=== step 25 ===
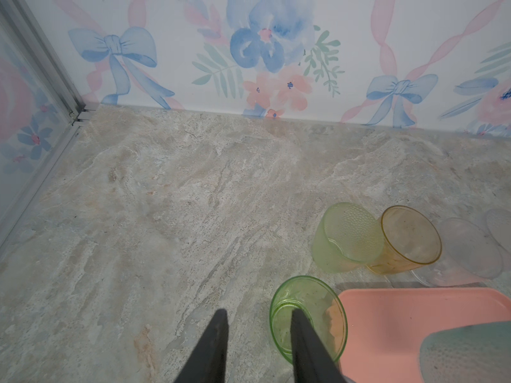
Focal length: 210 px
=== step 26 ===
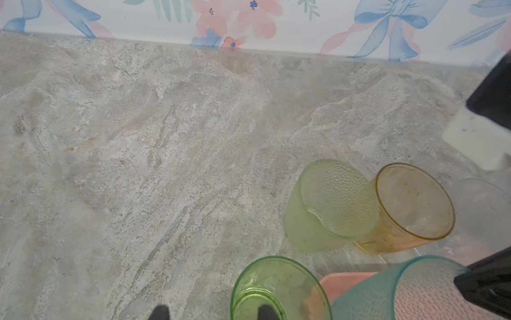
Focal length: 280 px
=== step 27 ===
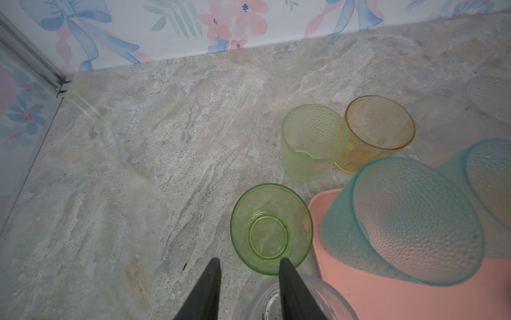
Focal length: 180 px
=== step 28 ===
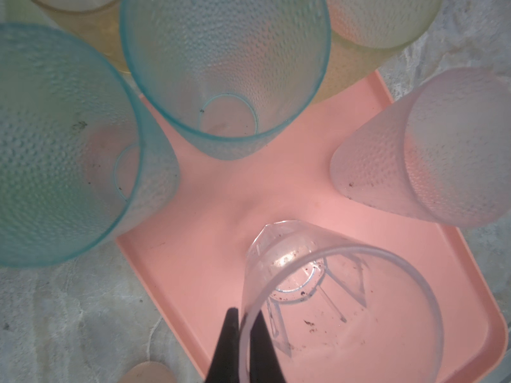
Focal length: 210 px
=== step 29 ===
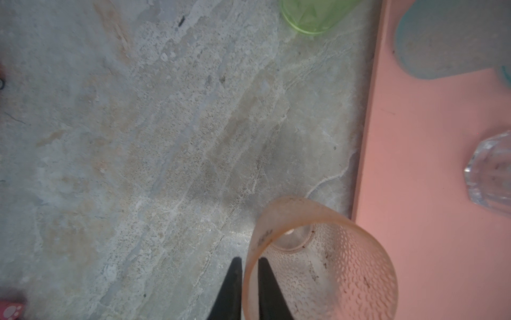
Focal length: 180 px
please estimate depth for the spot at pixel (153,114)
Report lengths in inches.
6.1 in from the camera.

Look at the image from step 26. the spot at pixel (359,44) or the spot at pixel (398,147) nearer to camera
Looks like the spot at pixel (398,147).

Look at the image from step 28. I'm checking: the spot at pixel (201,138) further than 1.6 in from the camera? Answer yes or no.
Yes.

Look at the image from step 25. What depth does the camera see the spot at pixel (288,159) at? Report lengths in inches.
Estimated at 16.4 in.

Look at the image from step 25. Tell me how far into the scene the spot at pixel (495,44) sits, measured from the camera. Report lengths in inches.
Maybe 15.7 in.

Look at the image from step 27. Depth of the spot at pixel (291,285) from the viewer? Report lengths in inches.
The camera is 2.8 in from the spot at pixel (291,285).

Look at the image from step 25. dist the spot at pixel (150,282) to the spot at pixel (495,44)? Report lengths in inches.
Roughly 27.7 in in a straight line.

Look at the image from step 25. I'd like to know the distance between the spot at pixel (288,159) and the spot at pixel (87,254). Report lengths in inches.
Best guess: 13.5 in.

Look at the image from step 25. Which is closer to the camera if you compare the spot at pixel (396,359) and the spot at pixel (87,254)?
Should be the spot at pixel (396,359).

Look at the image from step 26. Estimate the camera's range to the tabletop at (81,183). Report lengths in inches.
Approximately 11.6 in.

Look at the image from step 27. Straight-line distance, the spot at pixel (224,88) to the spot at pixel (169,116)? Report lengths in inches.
Somewhere around 4.5 in.

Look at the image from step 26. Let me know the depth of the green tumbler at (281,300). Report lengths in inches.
I'd say 10.8 in.

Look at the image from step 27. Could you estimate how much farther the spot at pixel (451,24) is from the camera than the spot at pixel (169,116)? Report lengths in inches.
The spot at pixel (451,24) is 3.0 in farther back.

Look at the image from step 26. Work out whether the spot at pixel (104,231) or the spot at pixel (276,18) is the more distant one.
I think the spot at pixel (276,18).

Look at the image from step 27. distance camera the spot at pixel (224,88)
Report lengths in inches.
13.9 in.

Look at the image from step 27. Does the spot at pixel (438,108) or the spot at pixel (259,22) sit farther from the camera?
That's the spot at pixel (259,22).

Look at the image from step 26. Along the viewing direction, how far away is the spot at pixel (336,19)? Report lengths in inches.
Maybe 19.5 in.

